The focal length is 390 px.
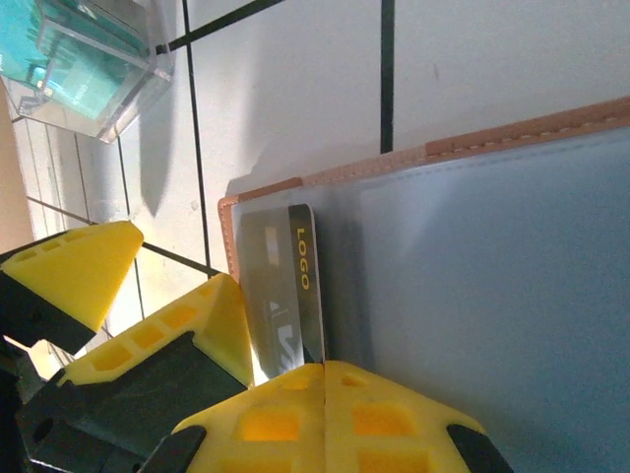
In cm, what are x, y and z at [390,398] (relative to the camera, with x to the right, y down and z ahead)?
(1.4, 2.9, 7.1)

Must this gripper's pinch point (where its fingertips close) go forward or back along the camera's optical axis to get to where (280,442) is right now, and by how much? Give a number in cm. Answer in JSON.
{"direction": "back", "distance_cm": 3.3}

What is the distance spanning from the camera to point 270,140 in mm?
132

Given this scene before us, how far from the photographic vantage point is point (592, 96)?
0.067m

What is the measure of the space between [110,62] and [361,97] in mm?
136

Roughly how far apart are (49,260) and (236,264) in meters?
0.105

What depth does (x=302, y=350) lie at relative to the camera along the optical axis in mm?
110

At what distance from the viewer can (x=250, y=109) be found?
0.137 metres

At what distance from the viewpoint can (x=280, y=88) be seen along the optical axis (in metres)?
0.124

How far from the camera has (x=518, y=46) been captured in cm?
7.3

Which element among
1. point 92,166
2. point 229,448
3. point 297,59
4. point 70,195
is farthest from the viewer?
point 70,195

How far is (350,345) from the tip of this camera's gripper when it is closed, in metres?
0.020

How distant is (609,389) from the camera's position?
0.068 m

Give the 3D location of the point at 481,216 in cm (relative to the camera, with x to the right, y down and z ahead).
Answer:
(3.4, -0.5, 7.9)

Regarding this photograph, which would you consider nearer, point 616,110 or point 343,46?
point 616,110

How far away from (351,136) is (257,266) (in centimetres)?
5.4

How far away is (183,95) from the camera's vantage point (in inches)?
6.70

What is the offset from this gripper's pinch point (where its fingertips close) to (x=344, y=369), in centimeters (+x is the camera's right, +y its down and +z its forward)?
(0.4, -0.7, -0.9)

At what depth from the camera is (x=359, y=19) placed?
98 millimetres

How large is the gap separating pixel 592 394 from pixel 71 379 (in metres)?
0.128

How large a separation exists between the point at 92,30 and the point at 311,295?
143 millimetres

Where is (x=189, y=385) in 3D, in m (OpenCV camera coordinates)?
(-0.039, 0.045, 0.119)

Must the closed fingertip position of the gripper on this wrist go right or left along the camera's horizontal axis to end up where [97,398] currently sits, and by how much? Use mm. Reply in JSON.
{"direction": "left", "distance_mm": 60}

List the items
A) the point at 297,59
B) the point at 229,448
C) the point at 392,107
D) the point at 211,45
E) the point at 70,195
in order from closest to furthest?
the point at 229,448 → the point at 392,107 → the point at 297,59 → the point at 211,45 → the point at 70,195

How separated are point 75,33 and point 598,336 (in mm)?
195

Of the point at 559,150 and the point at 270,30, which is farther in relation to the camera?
the point at 270,30

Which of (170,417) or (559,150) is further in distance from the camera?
(170,417)
